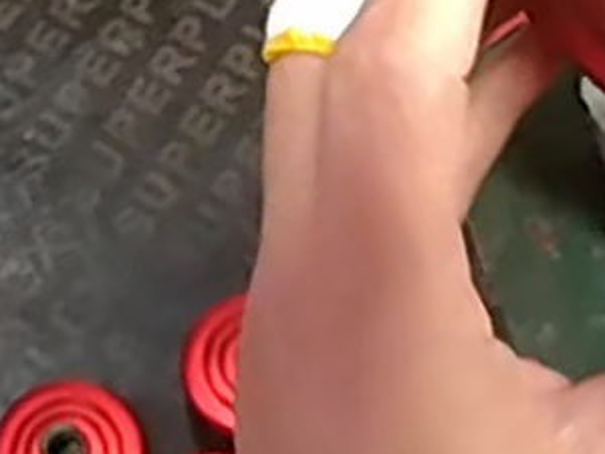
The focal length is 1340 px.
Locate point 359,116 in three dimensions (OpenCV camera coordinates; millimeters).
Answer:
(8, -16, 191)

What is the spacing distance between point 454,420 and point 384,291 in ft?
0.072

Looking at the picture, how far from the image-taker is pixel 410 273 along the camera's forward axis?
19.4 cm

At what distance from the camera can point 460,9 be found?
0.626 ft

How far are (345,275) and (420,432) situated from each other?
0.98 inches

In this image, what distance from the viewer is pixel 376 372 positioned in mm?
197

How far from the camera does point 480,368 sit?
201 millimetres

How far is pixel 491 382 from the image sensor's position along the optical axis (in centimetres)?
20.3

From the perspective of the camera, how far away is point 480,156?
10.35 inches

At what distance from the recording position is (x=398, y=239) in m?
0.193

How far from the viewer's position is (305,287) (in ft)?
0.666

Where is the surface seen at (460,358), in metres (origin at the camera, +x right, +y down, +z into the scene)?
(0.023, 0.019, 0.199)

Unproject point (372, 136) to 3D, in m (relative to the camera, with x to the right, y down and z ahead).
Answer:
(0.010, -0.013, 0.190)

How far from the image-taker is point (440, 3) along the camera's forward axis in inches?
7.50
